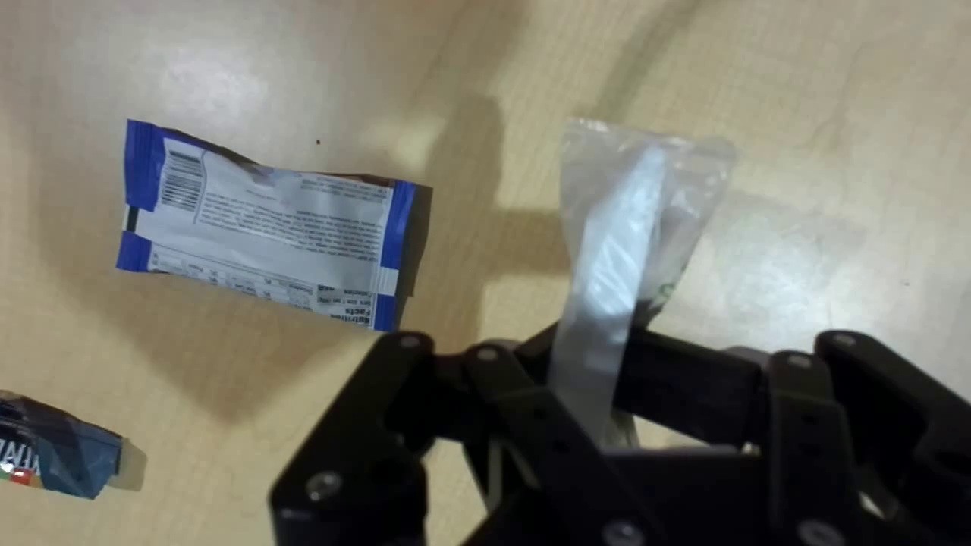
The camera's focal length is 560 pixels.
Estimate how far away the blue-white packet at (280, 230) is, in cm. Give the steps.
Actual span ≈ 13.6 cm
Edges: (125, 195), (401, 258)
Span in the image = √((401 − 125)² + (258 − 195)²) = 283 px
Depth = focal length × actual span / span in the image = 560 × 13.6 / 283 = 26.9 cm
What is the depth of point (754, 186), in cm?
24.3
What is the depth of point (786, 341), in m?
0.251
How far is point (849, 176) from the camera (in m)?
0.238
